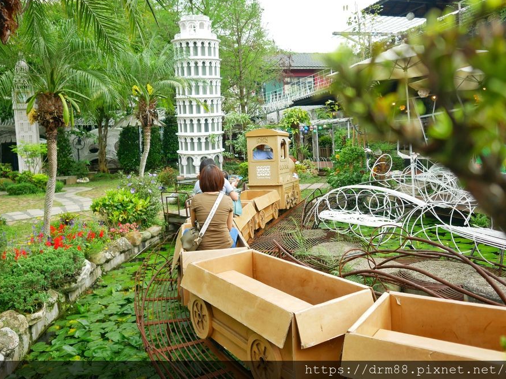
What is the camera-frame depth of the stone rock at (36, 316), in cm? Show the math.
Edge pixels: (25, 316), (45, 306)
Physical size parallel to the image plane ≈ 22.8 cm
Apparent size = √((45 - 25)² + (316 - 306)²) = 22 px
Focal length ≈ 400 px
Distance = focal length · physical size / apparent size = 400 · 22.8 / 22 = 414.5 cm
